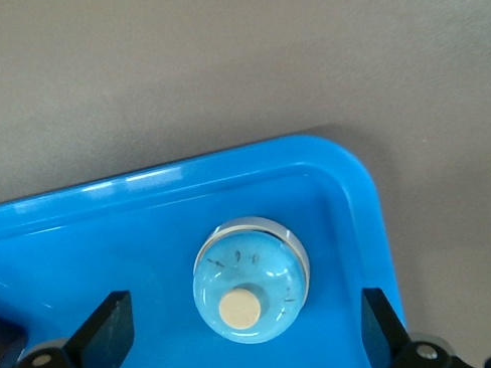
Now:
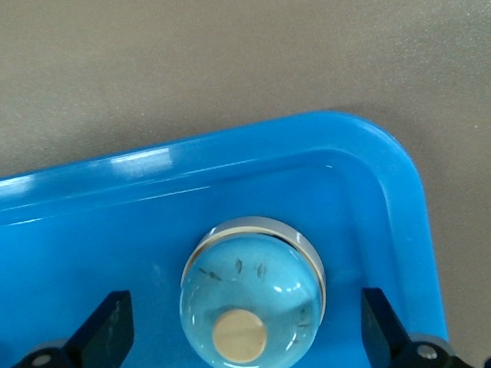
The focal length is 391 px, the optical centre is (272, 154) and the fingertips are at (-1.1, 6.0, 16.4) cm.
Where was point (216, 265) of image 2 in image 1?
[220, 256]
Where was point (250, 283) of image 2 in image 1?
[247, 269]
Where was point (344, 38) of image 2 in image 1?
[316, 73]
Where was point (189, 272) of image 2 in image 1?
[200, 262]
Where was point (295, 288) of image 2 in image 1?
[283, 272]
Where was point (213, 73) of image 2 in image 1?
[214, 103]
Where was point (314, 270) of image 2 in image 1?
[298, 258]
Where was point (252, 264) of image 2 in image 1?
[247, 254]
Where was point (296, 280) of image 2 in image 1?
[283, 266]
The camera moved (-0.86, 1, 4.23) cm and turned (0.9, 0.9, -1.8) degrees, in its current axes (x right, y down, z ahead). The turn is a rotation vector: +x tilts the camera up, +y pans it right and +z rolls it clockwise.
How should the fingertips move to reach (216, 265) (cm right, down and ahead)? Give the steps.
In image 1: (220, 256)
Lens distortion: small
Corrected for the turn = (220, 256) rotated by (-0.9, -0.9, 1.8) degrees = (210, 261)
Shift in x = 210 - 216 = -6 px, too small to triangulate
Depth by eye ≈ 14.9 cm
Right of the camera = (x - centre x) * depth / focal length = (216 - 272) * 14.9 / 391 = -2.1 cm
Down from the camera = (y - centre y) * depth / focal length = (265 - 154) * 14.9 / 391 = 4.2 cm
Offset = (right, down, depth) - fingertips = (-2.1, 4.2, 14.9) - (-1.1, 6.0, 16.4) = (-1.0, -1.8, -1.5) cm
If I closed now, would that point be between the fingertips? no
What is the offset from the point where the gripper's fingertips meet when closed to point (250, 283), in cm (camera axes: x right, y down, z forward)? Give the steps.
In image 1: (247, 269)
Lens distortion: small
Corrected for the turn = (247, 269) rotated by (-0.9, -0.9, 1.8) degrees = (237, 275)
Shift in x = 237 - 250 = -13 px
Pixels from centre = 237 - 272 = -35 px
Depth = (focal length * move right - pixels from centre * move ahead) / shift = (391 * (-0.86) - (-35) * 4.23) / (-13) = (-336.26 - (-148.05)) / (-13) = -188.21 / (-13) = 14.5 cm
Right of the camera = (x - centre x) * depth / focal length = (250 - 272) * 14.5 / 391 = -0.8 cm
Down from the camera = (y - centre y) * depth / focal length = (283 - 154) * 14.5 / 391 = 4.8 cm
Offset = (right, down, depth) - fingertips = (-0.8, 4.8, 14.5) - (-1.1, 6.0, 16.4) = (0.3, -1.2, -1.9) cm
If I closed now, would that point be between the fingertips? maybe
